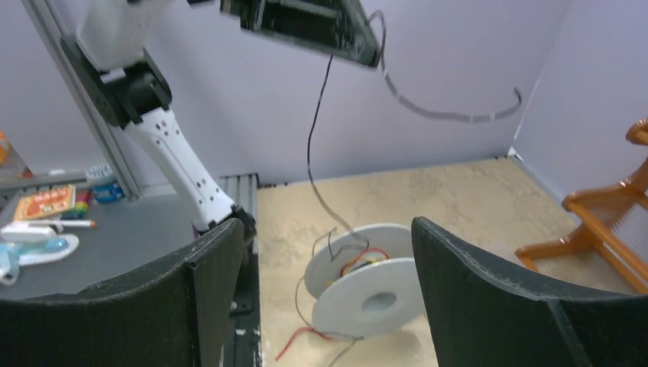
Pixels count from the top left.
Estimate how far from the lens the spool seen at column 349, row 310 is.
0.471 m
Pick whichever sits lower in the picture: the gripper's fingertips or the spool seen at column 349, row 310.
the spool seen at column 349, row 310
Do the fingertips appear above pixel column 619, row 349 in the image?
yes
